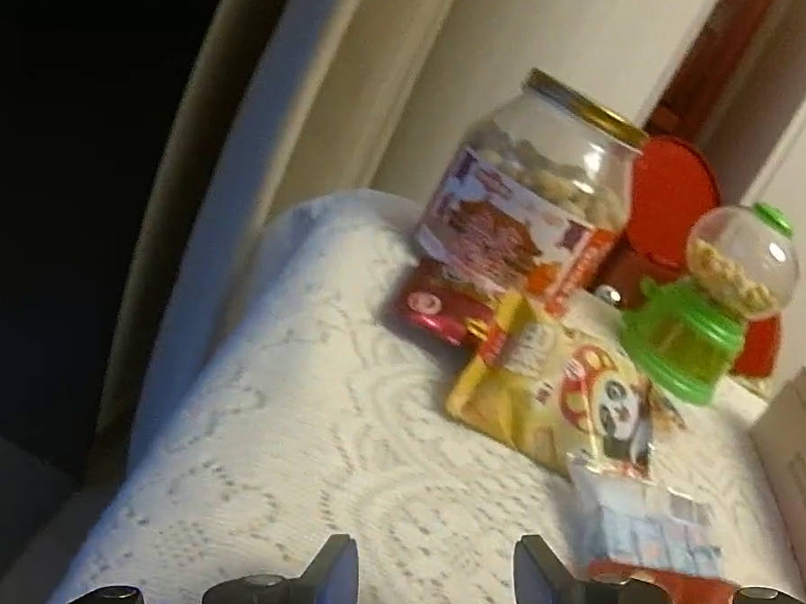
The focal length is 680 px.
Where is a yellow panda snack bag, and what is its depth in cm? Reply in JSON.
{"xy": [544, 389], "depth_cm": 29.7}
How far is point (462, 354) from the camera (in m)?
0.343
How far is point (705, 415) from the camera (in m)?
0.456
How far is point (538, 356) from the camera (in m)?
0.303
